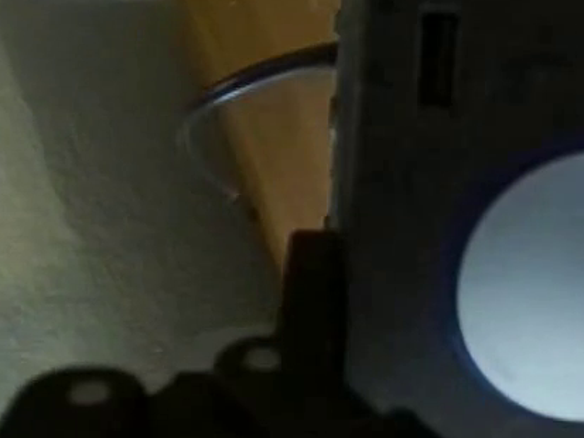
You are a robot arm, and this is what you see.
the spot at pixel [392, 149] depth value - 14.1 centimeters
measured depth of the spot at pixel [12, 269] - 36.8 centimeters
the spot at pixel [225, 119] z distance from camera - 36.8 centimeters
depth reading for the spot at pixel [299, 329] - 12.9 centimeters
the spot at pixel [491, 130] z-depth - 13.9 centimeters
the spot at pixel [560, 52] depth (from camera) - 13.4 centimeters
the spot at pixel [345, 355] z-depth - 15.1 centimeters
Distance (the spot at pixel [12, 269], the spot at pixel [225, 119]) - 8.9 centimeters
